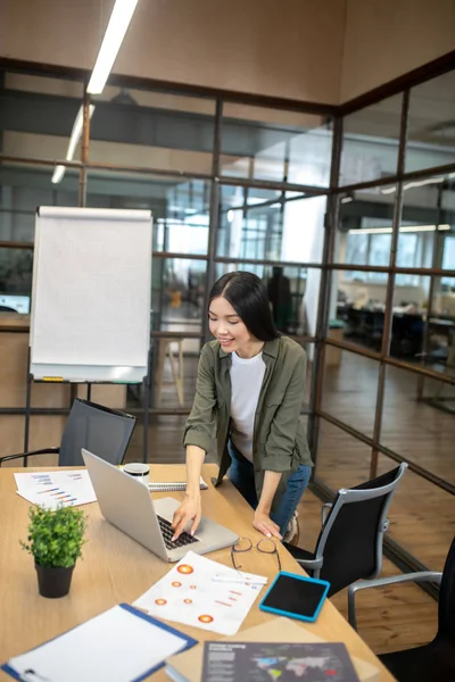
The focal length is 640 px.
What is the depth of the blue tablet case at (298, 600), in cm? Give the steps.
Opposite edges: (267, 590), (323, 604)
Physical size: about 13.6 cm
Size in pixels = sqrt((323 - 267)^2 + (604 - 590)^2) = 58 px
Depth = focal length * physical size / size in pixels = 640 * 13.6 / 58 = 150.1 cm
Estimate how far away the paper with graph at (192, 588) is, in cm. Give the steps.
Opposite edges: (133, 605), (266, 579)
Physical size: about 32.7 cm
Size in pixels = sqrt((266 - 133)^2 + (605 - 579)^2) = 136 px
Depth = focal length * physical size / size in pixels = 640 * 32.7 / 136 = 153.9 cm
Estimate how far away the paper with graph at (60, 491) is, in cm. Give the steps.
Opposite edges: (16, 491), (93, 486)
Physical size: about 26.9 cm
Size in pixels = sqrt((93 - 16)^2 + (491 - 486)^2) = 77 px
Depth = focal length * physical size / size in pixels = 640 * 26.9 / 77 = 223.6 cm
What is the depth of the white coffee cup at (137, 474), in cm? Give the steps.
Opposite edges: (121, 467), (148, 482)
Physical size: about 10.3 cm
Size in pixels = sqrt((148 - 121)^2 + (482 - 467)^2) = 31 px
Depth = focal length * physical size / size in pixels = 640 * 10.3 / 31 = 212.6 cm
